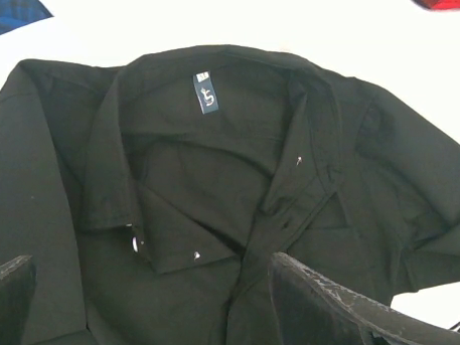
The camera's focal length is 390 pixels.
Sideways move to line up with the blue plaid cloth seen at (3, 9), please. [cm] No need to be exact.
15 cm to the left
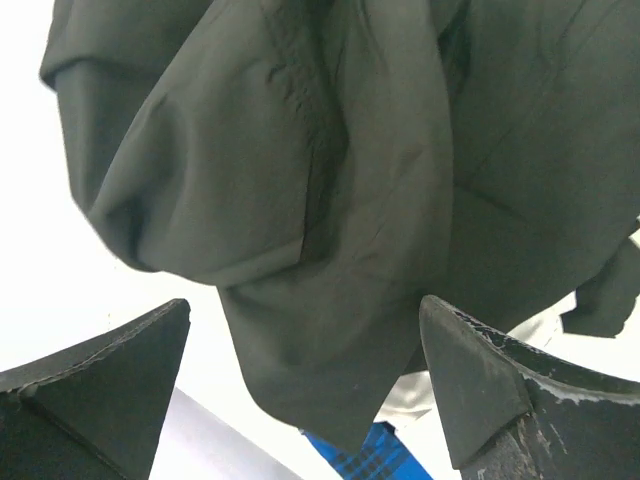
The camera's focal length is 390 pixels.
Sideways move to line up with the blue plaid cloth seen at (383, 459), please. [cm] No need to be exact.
6 cm to the right
